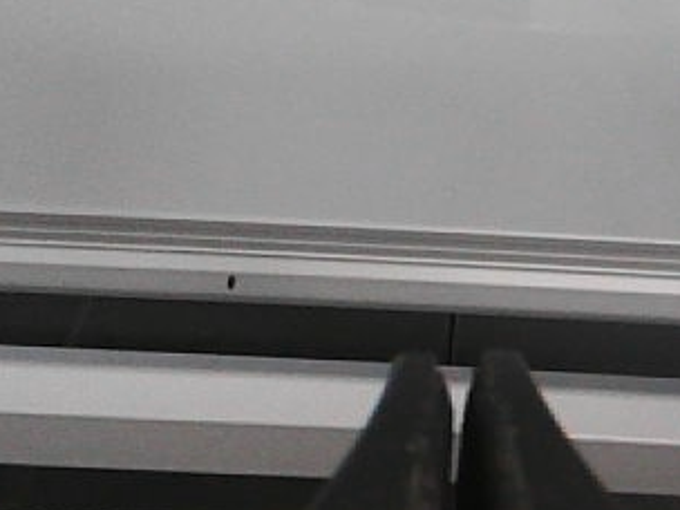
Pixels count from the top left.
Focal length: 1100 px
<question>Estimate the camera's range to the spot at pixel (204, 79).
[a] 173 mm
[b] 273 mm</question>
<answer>b</answer>
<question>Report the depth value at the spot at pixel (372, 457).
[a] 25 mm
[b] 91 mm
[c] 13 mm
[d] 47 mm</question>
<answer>b</answer>
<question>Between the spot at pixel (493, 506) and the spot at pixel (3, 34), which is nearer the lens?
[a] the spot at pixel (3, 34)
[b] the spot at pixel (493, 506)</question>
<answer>b</answer>
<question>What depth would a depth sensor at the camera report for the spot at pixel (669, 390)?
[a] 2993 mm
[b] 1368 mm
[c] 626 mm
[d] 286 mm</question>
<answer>d</answer>
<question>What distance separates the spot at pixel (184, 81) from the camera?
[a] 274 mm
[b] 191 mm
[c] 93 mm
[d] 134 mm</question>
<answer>a</answer>
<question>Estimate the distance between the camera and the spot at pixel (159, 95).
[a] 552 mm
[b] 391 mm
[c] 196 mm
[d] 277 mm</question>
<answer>d</answer>
